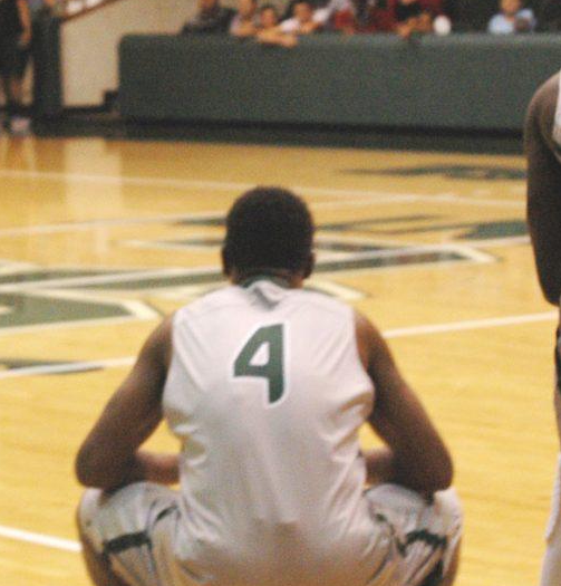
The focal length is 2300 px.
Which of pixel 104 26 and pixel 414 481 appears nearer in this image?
pixel 414 481

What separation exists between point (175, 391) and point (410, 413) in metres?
0.42

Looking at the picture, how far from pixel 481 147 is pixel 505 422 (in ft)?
39.3

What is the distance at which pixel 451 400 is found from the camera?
26.2 feet

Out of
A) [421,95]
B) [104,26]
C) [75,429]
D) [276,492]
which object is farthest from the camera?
[104,26]

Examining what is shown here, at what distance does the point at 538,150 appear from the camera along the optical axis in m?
3.89

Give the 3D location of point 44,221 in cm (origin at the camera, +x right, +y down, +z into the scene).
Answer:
(-148, -45, 1440)

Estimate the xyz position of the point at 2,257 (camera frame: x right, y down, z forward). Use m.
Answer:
(-1.51, -0.19, 12.51)

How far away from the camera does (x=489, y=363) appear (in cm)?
877

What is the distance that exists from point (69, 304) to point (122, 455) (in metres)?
6.75

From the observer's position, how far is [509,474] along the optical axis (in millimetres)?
6685

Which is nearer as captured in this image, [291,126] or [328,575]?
[328,575]

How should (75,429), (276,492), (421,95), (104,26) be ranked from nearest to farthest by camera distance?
(276,492) < (75,429) < (421,95) < (104,26)

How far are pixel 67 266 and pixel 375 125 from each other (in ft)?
28.5

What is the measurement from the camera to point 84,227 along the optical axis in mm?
14007

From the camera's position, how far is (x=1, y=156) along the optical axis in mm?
19946

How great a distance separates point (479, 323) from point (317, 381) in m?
6.08

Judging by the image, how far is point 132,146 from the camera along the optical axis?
20.9m

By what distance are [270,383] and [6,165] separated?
1532cm

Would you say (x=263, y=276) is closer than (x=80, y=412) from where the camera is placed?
Yes

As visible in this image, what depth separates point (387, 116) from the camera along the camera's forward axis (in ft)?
66.6

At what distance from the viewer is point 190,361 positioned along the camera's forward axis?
386 cm

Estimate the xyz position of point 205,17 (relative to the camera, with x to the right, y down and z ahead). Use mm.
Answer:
(-733, -2704, 22585)
